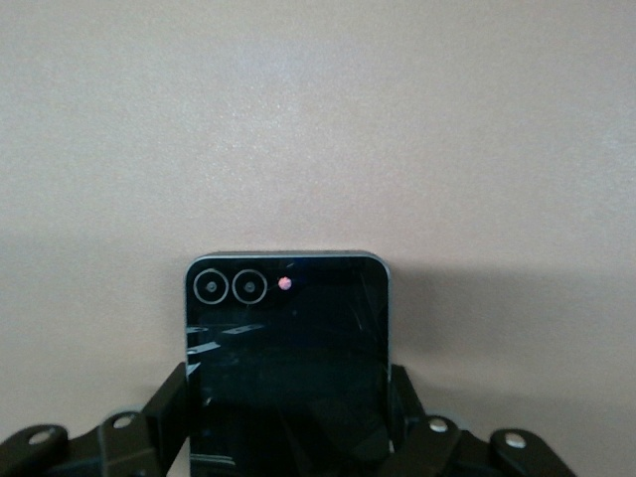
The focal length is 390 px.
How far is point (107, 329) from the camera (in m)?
0.155
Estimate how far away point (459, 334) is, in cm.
14.9
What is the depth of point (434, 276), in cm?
14.8
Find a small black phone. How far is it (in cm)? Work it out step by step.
Position in the image: (288, 328)
Opposite edges: (188, 365), (388, 363)
Apparent size = sqrt((388 - 188)**2 + (365 - 363)**2) = 200 px
Actual size ~ 7.1 cm
Distance = focal length * actual size / apparent size = 390 * 7.1 / 200 = 13.8 cm
